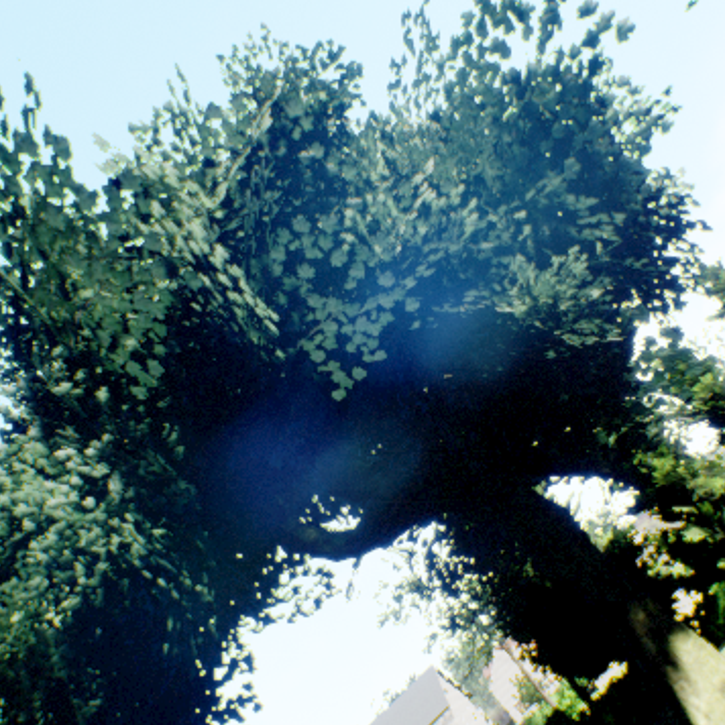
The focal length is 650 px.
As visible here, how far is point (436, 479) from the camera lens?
48.8 feet

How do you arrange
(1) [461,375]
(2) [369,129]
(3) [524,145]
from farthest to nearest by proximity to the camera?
(3) [524,145], (2) [369,129], (1) [461,375]

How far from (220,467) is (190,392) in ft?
13.1

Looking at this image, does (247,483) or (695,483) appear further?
(695,483)

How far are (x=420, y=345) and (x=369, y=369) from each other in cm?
421

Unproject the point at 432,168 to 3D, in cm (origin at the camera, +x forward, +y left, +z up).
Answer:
(1311, -142, 383)

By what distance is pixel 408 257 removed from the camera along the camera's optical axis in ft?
42.2

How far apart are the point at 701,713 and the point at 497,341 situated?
1110 cm

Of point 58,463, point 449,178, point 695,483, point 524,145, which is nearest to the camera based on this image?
point 449,178

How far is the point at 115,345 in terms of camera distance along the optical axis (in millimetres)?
12930

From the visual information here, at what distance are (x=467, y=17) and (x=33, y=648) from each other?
27.1 m

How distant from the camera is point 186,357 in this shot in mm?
13959

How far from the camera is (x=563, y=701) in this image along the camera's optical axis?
52000 millimetres

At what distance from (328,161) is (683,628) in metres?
15.4

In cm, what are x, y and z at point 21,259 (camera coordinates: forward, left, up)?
(1067, 538, 160)

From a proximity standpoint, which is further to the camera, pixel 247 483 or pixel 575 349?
pixel 247 483

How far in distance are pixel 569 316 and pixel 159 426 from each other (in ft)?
29.1

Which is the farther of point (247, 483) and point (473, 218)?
point (247, 483)

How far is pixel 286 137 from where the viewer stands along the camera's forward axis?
492 inches

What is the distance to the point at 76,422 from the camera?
1887cm

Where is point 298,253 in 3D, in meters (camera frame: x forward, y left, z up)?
(13.00, 1.23, 2.11)

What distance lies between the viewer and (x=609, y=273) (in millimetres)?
18196

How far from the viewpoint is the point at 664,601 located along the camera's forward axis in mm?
36486
